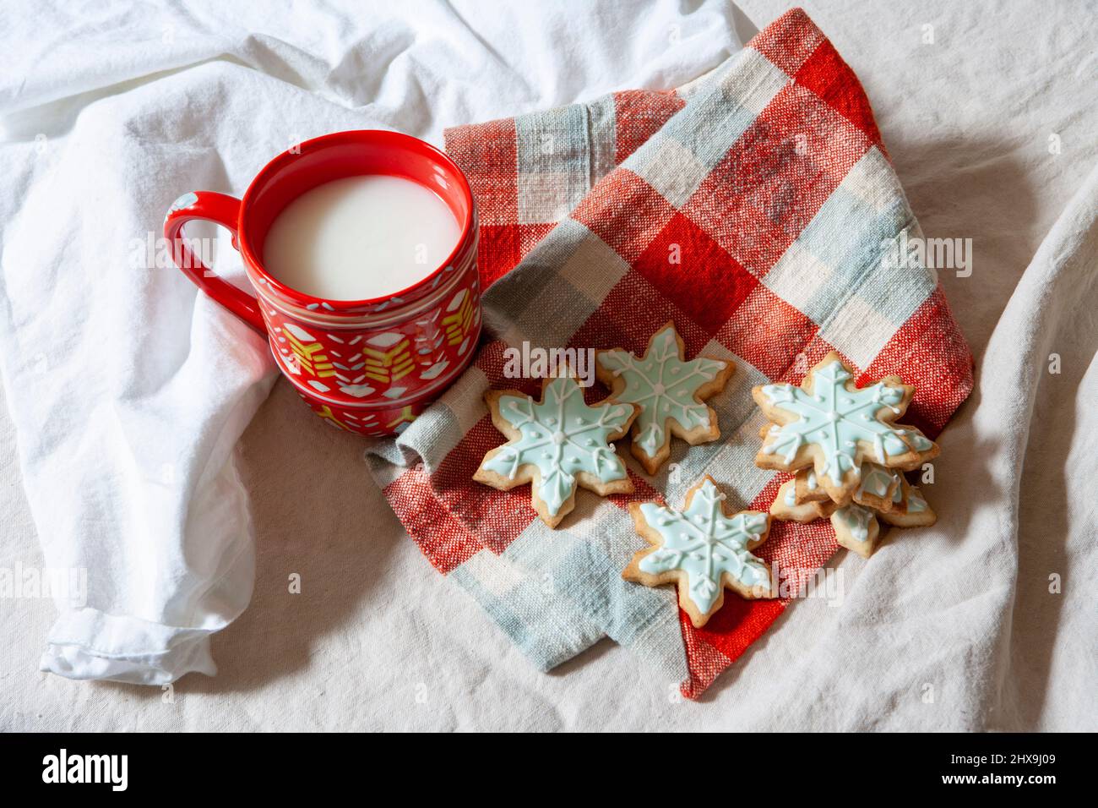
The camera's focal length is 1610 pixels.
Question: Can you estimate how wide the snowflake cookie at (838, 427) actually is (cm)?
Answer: 7.2 cm

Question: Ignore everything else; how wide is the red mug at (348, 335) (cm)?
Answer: 10.3 cm

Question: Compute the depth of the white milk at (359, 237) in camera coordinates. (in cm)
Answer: 65.3 cm

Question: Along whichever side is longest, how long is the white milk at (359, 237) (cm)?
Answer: 7.9 cm

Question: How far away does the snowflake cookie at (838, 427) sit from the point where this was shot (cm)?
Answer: 65.7 cm

